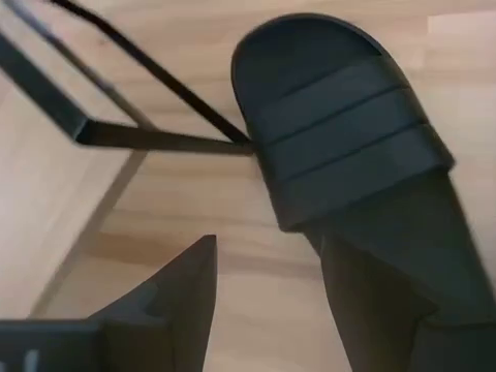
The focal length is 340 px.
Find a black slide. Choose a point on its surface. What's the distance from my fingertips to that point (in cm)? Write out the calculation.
Where the fingertips would meet: pixel (274, 246), depth ~ 10.9 cm
Black slide: pixel (355, 160), depth ~ 19.5 cm
Ahead = object depth - fingertip depth = 19.5 - 10.9 = 8.6 cm
Right of the fingertips ~ 5.6 cm
Down from the fingertips ~ -3.5 cm
Distance = sqrt(ahead**2 + right**2 + down**2) = sqrt(8.6**2 + 5.6**2 + (-3.5)**2) = 10.8 cm
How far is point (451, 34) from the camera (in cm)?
23.0
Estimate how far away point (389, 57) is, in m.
0.231
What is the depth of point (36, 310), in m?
0.175
